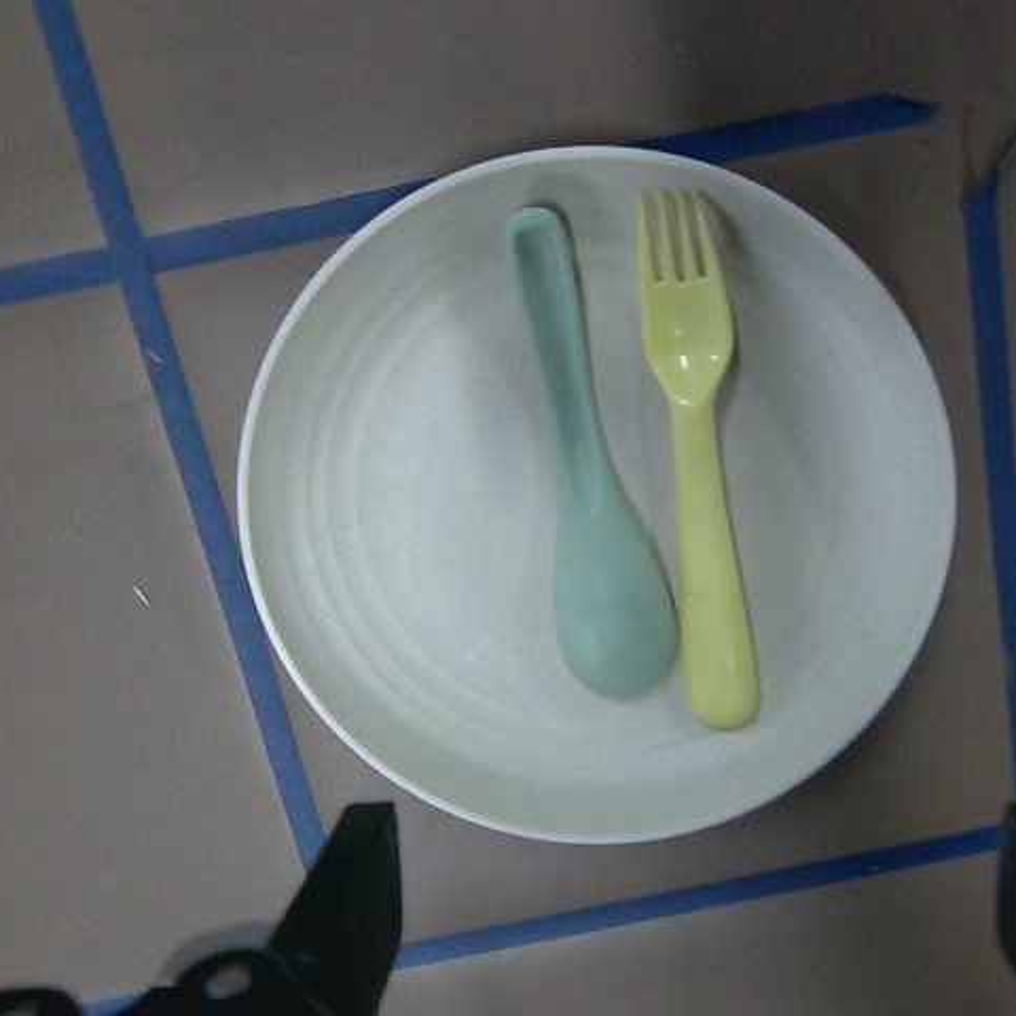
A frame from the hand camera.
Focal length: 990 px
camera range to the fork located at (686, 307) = 27 cm.
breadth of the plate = 20 cm.
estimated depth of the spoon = 31 cm.
